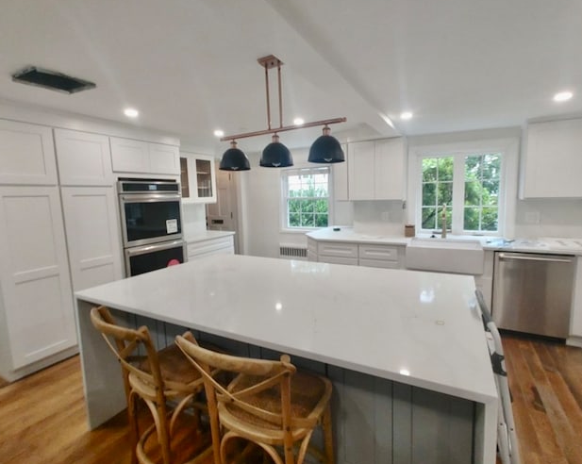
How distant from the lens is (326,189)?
4880 millimetres

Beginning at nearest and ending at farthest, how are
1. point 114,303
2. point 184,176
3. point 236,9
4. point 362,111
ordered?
point 236,9 → point 114,303 → point 362,111 → point 184,176

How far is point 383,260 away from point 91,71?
3.07 metres

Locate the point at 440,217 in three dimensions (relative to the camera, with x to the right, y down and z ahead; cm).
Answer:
(186, -18, 387)

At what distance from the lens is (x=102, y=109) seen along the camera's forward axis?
2595 mm

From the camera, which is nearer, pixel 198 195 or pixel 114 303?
pixel 114 303

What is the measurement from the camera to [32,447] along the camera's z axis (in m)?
1.75

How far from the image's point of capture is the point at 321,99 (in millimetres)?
2444

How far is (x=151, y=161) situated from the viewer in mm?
3374

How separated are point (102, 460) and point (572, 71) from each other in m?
3.55

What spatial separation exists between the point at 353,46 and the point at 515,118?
2.37 metres

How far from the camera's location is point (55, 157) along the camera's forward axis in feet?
8.38

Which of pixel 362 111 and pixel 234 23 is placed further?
pixel 362 111

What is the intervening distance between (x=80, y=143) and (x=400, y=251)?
10.9ft

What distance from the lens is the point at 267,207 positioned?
17.5ft

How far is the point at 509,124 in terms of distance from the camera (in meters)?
3.32

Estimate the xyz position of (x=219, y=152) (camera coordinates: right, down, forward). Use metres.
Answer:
(-1.13, -1.25, 4.82)

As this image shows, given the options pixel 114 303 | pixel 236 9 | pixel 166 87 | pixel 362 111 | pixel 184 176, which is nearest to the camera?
pixel 236 9

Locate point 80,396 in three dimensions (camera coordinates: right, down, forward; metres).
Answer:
(-1.52, 1.19, 2.20)

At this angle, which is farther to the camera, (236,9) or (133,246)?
(133,246)

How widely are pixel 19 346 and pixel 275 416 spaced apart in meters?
2.49

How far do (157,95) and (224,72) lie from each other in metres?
0.68

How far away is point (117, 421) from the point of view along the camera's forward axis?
1.95m
